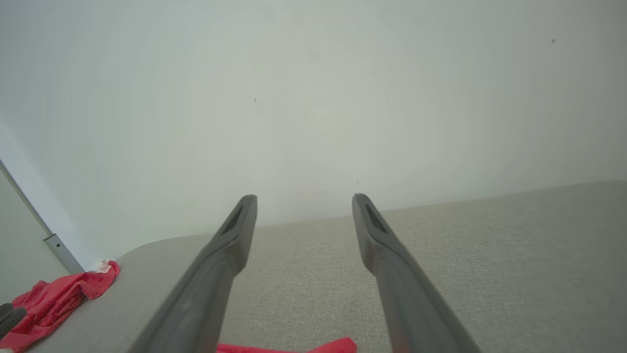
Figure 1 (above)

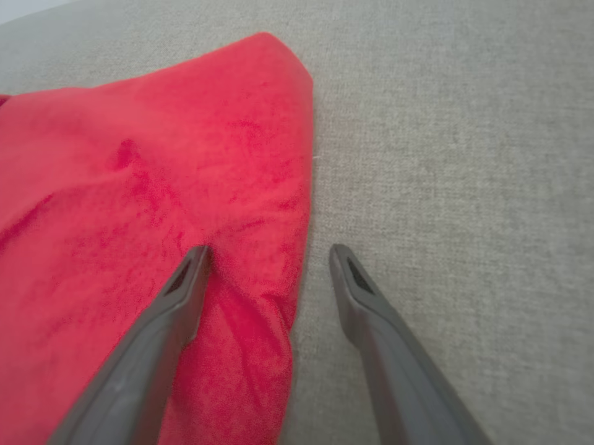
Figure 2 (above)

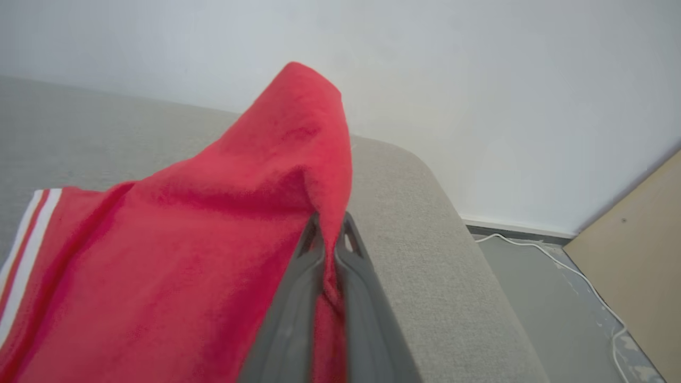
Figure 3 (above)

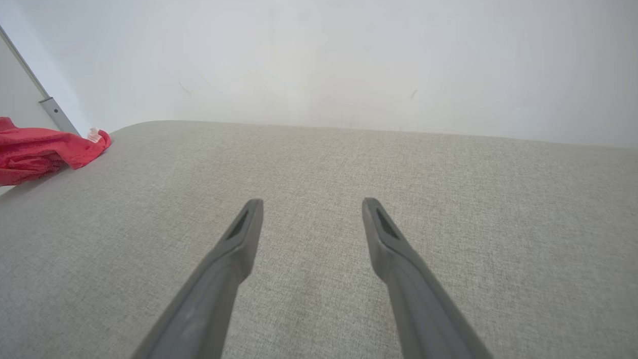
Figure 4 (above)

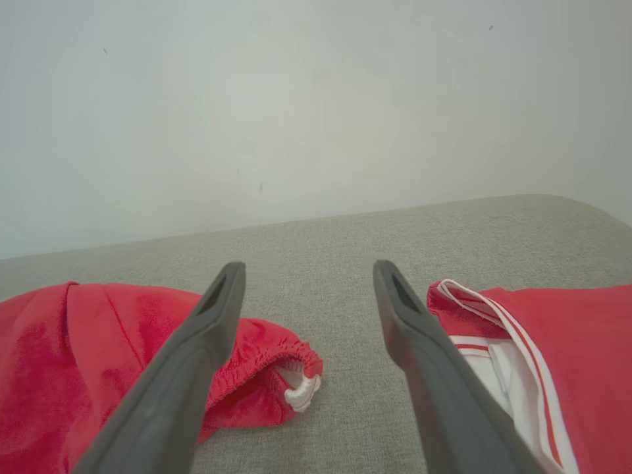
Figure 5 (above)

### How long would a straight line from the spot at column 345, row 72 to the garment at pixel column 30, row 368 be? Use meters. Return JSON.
{"estimate_m": 0.469}

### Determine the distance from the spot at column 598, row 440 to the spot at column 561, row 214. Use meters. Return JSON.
{"estimate_m": 0.299}

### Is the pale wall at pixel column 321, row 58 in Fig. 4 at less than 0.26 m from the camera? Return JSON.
{"estimate": false}

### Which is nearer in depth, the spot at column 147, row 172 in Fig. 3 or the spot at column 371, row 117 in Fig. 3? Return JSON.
{"estimate": "spot at column 147, row 172 in Fig. 3"}

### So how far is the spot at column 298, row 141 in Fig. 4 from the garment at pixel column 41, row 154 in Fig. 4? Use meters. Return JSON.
{"estimate_m": 0.355}

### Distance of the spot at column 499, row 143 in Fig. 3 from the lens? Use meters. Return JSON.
{"estimate_m": 0.647}

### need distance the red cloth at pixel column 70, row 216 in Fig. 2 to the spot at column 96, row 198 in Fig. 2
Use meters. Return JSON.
{"estimate_m": 0.012}

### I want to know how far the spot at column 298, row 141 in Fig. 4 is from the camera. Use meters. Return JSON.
{"estimate_m": 0.327}

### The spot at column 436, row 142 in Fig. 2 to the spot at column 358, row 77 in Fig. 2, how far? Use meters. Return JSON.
{"estimate_m": 0.047}

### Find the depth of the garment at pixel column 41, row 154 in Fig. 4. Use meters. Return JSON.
{"estimate_m": 0.327}

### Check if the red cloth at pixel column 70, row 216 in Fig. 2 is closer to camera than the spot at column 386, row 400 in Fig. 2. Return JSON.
{"estimate": false}

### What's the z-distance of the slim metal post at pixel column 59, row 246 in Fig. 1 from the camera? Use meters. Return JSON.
{"estimate_m": 0.856}

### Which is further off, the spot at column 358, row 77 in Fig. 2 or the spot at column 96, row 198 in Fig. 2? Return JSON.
{"estimate": "spot at column 358, row 77 in Fig. 2"}

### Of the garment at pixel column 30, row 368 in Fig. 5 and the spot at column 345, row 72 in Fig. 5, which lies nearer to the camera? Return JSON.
{"estimate": "garment at pixel column 30, row 368 in Fig. 5"}

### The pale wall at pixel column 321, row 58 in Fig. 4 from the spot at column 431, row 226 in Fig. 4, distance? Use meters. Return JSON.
{"estimate_m": 0.378}

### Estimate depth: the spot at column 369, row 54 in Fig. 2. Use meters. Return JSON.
{"estimate_m": 0.138}

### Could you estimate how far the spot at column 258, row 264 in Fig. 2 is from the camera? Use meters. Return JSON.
{"estimate_m": 0.090}

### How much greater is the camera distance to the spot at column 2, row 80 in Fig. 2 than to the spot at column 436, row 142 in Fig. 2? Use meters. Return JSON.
{"estimate_m": 0.104}

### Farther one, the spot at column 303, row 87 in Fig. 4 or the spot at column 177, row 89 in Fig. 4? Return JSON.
{"estimate": "spot at column 177, row 89 in Fig. 4"}

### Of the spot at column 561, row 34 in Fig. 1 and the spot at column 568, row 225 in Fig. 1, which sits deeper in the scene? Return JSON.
{"estimate": "spot at column 561, row 34 in Fig. 1"}

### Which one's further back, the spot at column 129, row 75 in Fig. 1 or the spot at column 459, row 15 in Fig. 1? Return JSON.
{"estimate": "spot at column 129, row 75 in Fig. 1"}

